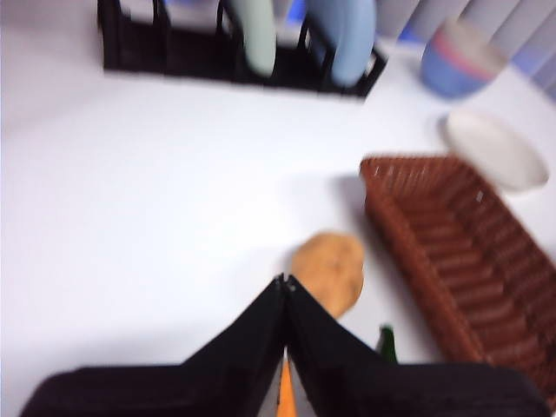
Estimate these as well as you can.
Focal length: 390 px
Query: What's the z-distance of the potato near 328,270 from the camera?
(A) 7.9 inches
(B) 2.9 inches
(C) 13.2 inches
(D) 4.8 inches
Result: (C) 13.2 inches
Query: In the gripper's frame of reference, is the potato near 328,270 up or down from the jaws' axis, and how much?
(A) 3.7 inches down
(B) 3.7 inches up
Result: (A) 3.7 inches down
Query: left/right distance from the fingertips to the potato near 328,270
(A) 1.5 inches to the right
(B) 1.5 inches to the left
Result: (A) 1.5 inches to the right
